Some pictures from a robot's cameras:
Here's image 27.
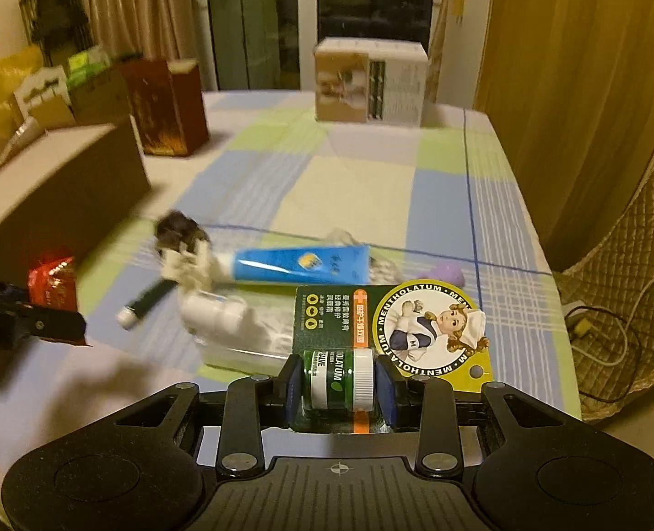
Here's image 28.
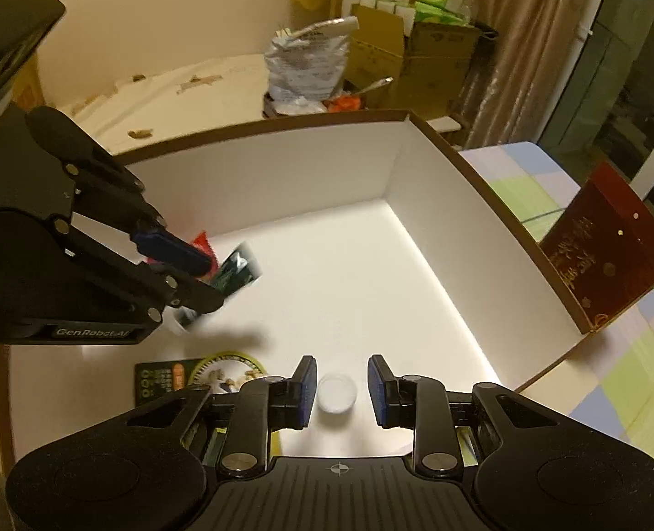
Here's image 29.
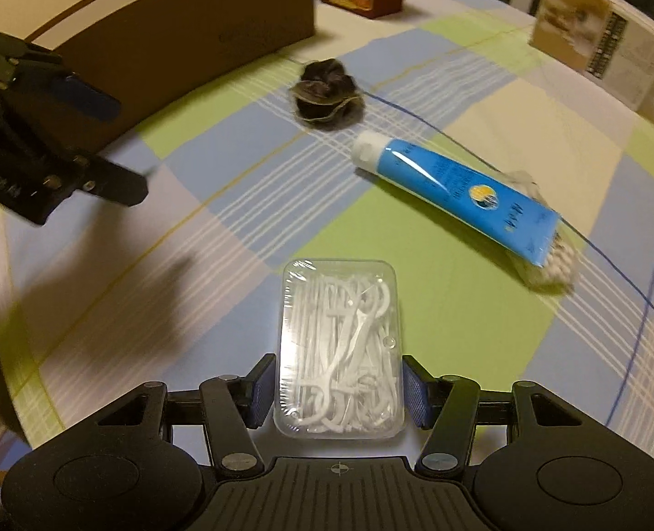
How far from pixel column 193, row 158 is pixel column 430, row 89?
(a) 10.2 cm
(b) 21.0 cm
b
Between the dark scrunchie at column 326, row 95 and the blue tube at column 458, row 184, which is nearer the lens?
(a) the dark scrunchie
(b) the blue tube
b
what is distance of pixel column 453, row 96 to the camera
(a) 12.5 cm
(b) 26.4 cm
b
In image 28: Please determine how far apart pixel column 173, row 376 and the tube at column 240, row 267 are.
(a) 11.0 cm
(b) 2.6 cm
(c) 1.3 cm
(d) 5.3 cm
a
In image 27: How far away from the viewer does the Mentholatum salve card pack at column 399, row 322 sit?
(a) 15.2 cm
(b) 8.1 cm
a
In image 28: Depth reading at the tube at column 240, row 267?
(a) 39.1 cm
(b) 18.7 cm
b
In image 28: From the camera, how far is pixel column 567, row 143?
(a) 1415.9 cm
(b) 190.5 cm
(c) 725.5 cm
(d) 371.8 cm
b
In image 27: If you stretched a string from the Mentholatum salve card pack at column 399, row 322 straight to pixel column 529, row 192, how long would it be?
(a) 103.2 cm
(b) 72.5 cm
b
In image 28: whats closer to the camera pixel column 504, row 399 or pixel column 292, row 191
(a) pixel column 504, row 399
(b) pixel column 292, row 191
a
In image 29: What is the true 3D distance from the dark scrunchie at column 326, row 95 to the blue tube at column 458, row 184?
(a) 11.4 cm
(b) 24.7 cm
a
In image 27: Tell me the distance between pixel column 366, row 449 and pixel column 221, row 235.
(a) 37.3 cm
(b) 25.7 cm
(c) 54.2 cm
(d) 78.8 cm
b
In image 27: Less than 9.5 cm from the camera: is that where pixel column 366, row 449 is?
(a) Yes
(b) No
b
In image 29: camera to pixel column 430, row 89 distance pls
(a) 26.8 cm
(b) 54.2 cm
a
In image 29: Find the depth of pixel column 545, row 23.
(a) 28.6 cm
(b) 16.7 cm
a
